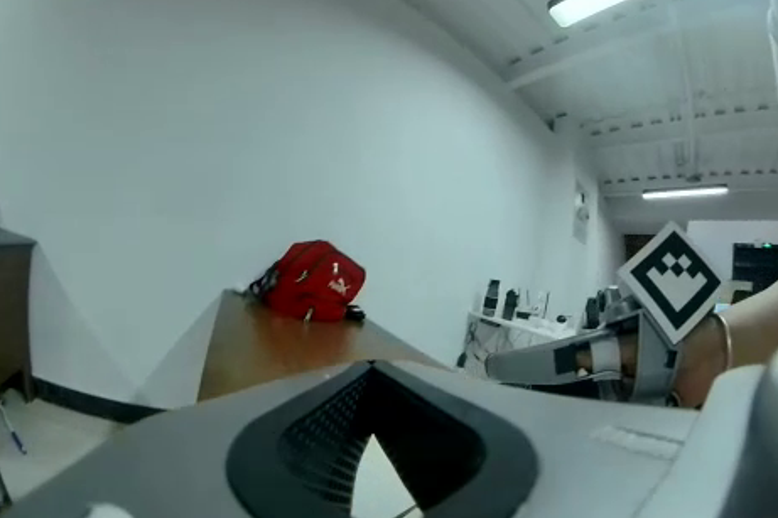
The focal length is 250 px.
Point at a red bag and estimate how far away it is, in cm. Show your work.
Pixel: (313, 282)
Opposite edges: (276, 263), (349, 301)
Apparent size = sqrt((349 - 276)^2 + (301 - 263)^2) = 82 px
Actual size: about 31.4 cm
Depth = focal length * actual size / apparent size = 250 * 31.4 / 82 = 95.7 cm
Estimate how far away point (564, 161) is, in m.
2.097
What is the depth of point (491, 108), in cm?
170.9
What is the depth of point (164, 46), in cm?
78.6
